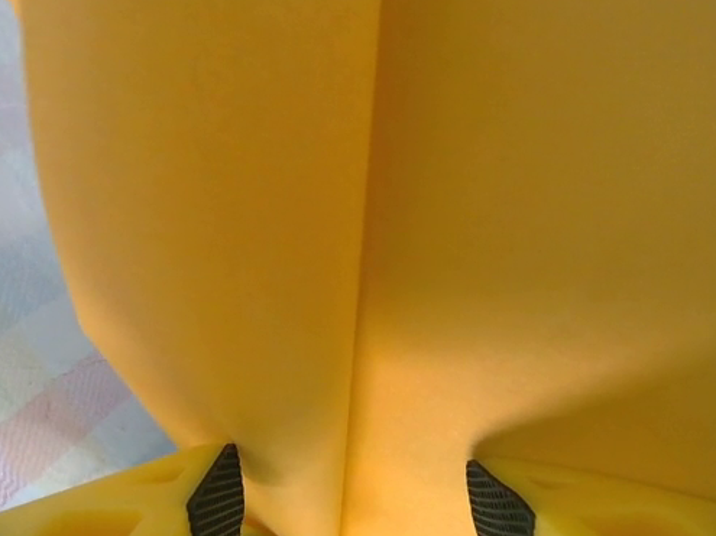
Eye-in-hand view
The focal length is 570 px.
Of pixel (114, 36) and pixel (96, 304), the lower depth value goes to pixel (114, 36).
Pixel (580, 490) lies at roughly 7.2 cm from the camera.
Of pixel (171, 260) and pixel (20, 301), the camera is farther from pixel (20, 301).
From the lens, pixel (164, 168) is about 7.4 cm away.
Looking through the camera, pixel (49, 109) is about 7.9 cm away.
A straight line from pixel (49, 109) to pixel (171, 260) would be 2.7 cm long.
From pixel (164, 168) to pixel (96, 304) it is 3.1 cm.
